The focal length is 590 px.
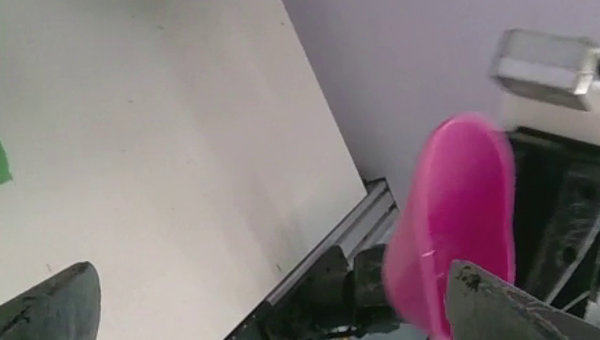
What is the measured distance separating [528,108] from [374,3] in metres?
0.620

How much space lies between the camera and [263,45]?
2.589 ft

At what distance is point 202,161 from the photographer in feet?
2.064

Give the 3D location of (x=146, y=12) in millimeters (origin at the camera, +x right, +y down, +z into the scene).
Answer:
(-165, -167, 626)

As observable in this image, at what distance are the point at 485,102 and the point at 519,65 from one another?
1.999 ft

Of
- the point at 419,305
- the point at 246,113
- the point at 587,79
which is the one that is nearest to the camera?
the point at 419,305

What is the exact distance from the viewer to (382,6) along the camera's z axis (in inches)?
34.25

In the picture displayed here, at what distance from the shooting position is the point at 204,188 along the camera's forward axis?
0.619 meters

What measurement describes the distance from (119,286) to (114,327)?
36mm

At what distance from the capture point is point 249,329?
23.93 inches

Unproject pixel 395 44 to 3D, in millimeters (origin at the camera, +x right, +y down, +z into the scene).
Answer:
(139, -185, 880)

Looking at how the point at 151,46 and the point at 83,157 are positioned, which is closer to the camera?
the point at 83,157

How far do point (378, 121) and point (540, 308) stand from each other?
83.6 centimetres

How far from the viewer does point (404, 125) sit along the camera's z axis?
3.007ft

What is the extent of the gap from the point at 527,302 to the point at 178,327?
47.2cm

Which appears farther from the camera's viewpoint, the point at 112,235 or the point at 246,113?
the point at 246,113

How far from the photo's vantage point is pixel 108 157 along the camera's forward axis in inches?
20.86

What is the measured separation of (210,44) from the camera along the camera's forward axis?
70.0 centimetres

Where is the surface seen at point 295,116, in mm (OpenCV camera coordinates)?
(-7, -73, 805)

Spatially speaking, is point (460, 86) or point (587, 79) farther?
point (460, 86)

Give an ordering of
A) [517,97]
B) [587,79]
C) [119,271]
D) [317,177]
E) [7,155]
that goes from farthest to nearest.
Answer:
1. [317,177]
2. [119,271]
3. [7,155]
4. [517,97]
5. [587,79]

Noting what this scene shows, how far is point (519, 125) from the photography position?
301 millimetres

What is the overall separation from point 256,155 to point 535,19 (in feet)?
1.345
